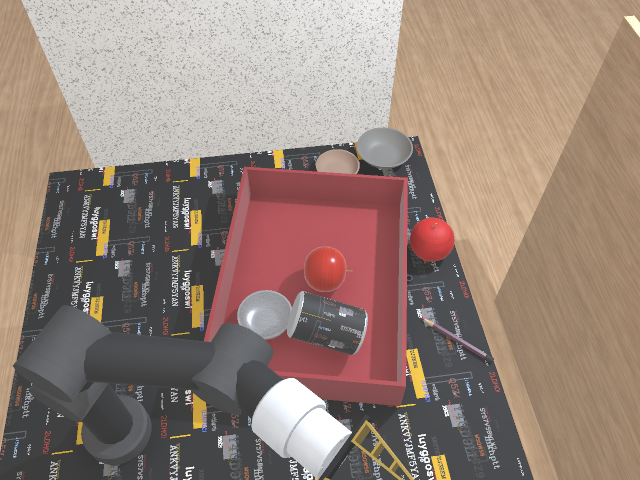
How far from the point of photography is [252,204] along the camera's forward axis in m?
1.138

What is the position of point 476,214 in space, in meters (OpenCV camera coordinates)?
(0.558, -0.091, 2.128)

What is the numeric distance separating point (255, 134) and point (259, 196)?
0.436 meters

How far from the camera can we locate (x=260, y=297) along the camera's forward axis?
99.6cm

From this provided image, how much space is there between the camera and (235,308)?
39.47 inches

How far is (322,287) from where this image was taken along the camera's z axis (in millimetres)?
978

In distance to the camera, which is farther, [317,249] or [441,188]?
[441,188]

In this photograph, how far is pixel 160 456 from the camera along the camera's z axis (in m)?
0.861

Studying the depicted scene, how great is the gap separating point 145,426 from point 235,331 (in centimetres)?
29.0

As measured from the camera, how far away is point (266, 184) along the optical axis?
3.683 ft

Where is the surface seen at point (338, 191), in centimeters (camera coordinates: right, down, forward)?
(3.5, -9.1, 111.9)

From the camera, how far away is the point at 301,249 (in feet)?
3.527

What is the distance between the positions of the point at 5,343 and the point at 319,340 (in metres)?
1.347

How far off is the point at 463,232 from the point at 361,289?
1145mm

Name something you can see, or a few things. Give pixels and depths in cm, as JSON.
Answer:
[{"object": "can", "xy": [327, 323], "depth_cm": 89.2}]

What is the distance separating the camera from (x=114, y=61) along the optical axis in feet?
4.301

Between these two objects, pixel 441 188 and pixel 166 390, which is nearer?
pixel 166 390

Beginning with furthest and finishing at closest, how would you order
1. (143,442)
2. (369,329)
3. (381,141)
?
(381,141) → (369,329) → (143,442)
